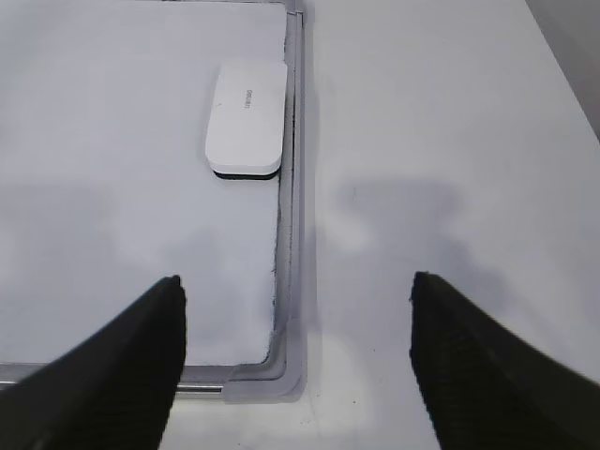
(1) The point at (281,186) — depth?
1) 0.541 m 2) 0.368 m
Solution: 2
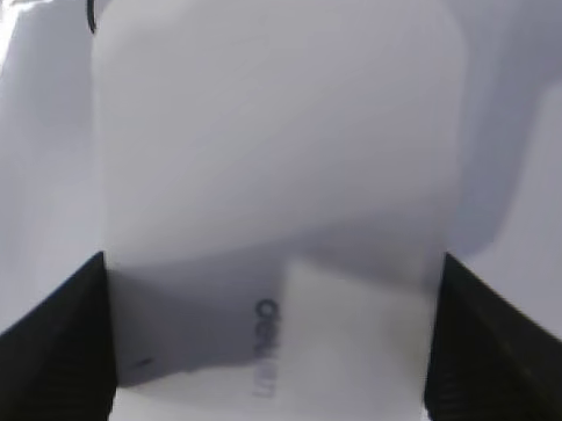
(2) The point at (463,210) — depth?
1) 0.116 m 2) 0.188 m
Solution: 2
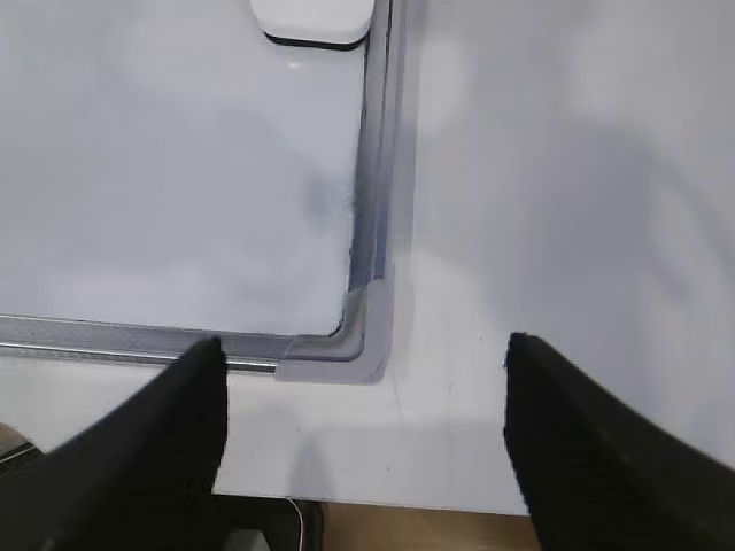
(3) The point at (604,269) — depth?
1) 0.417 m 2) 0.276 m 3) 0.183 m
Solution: 2
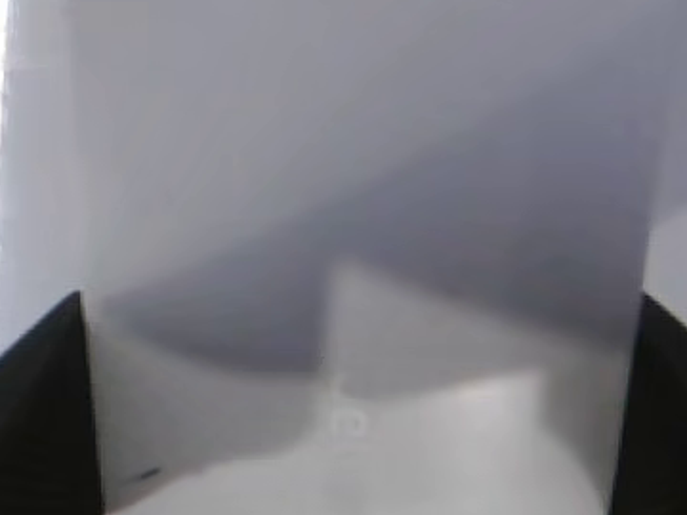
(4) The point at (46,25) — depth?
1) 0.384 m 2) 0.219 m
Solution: 2
